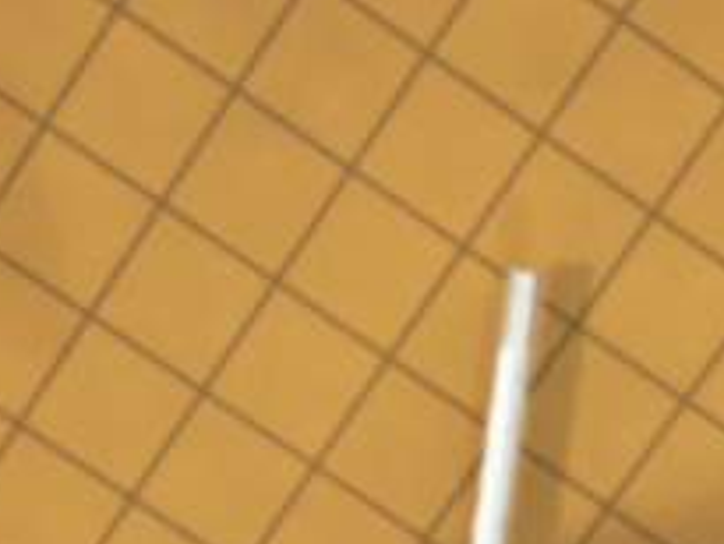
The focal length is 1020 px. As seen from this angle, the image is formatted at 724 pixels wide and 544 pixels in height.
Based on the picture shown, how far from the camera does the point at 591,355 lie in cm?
13.4

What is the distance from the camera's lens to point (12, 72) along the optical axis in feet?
0.484

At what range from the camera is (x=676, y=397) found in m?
0.132

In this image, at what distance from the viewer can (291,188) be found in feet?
0.463

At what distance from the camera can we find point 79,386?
0.148m

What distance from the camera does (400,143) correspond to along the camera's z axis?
0.453 feet

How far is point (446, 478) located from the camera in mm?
139

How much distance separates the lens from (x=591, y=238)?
134 millimetres
